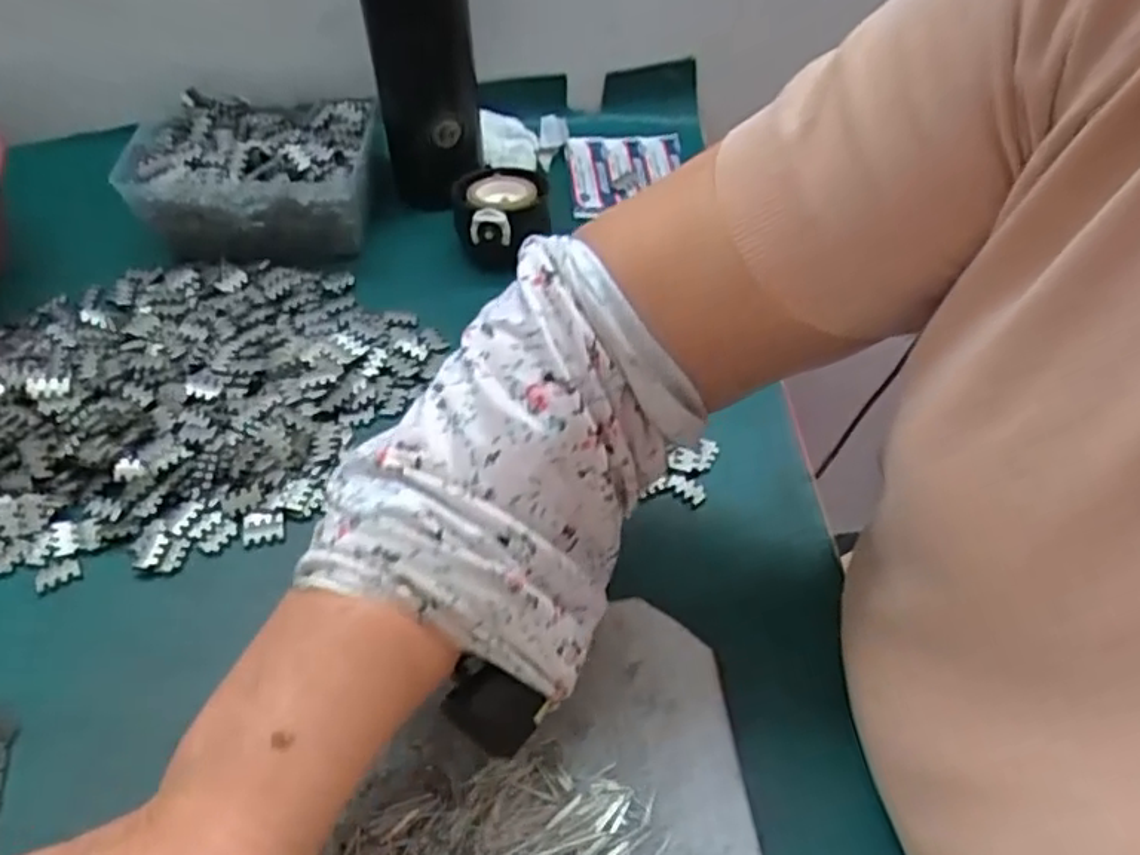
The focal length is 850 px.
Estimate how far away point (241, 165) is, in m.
0.53
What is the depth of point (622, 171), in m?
0.58
